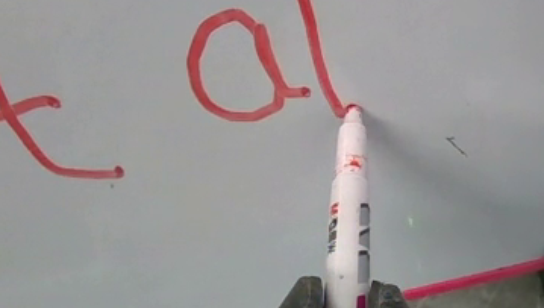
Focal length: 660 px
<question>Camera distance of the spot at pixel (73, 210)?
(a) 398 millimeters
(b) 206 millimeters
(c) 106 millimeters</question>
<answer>(b)</answer>
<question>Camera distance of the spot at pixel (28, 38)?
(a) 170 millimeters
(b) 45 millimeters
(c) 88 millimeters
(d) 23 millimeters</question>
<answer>(a)</answer>
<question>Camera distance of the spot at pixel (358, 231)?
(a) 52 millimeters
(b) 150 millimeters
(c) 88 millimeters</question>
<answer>(b)</answer>
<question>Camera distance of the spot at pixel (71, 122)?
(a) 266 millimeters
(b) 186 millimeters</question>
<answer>(b)</answer>
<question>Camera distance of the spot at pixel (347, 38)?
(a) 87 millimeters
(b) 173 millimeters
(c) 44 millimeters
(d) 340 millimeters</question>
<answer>(b)</answer>
